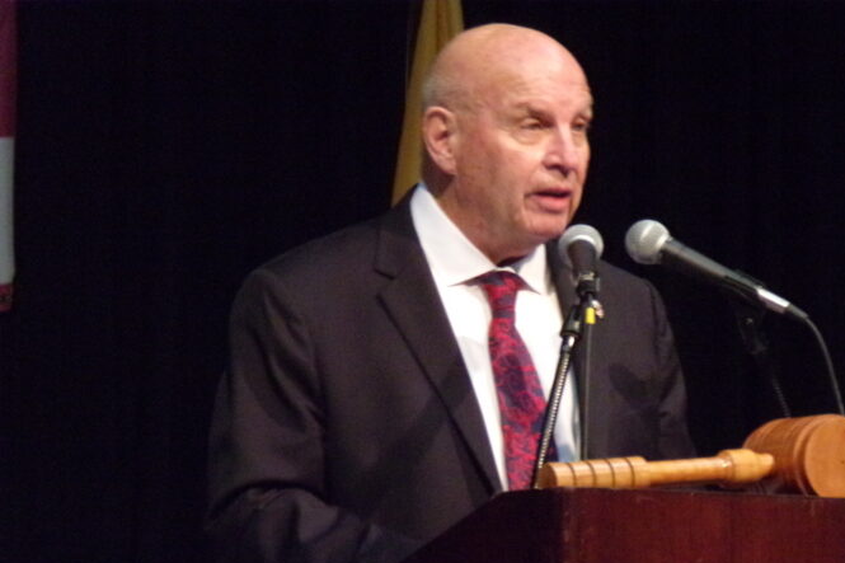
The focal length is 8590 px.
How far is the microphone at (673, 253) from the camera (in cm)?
950.0
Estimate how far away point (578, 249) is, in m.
9.465
